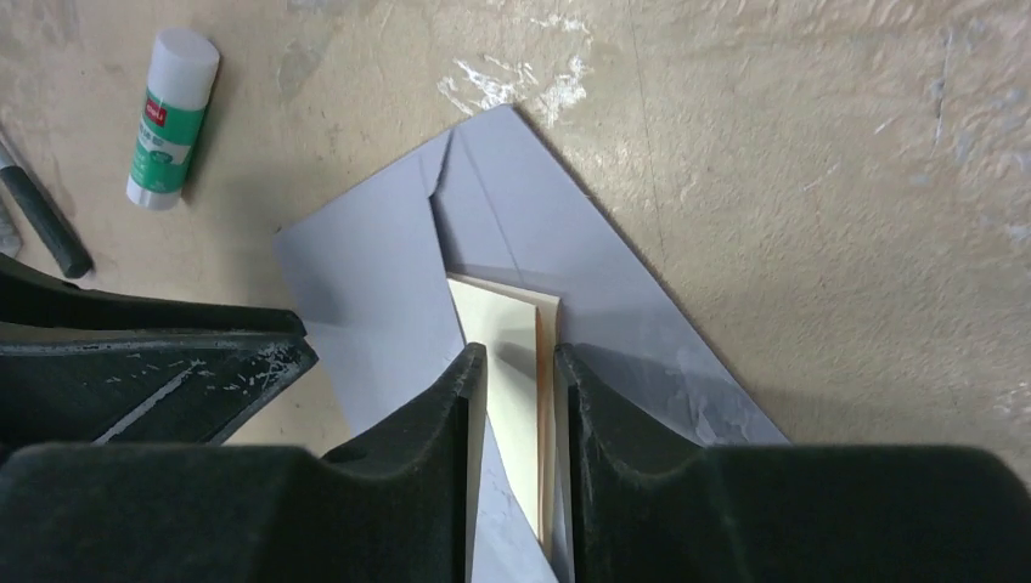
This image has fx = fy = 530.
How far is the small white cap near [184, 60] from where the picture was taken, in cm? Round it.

From the lens, the small white cap near [184, 60] is about 19 cm away.

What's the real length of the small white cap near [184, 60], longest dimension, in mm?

The longest visible dimension of the small white cap near [184, 60] is 27 mm.

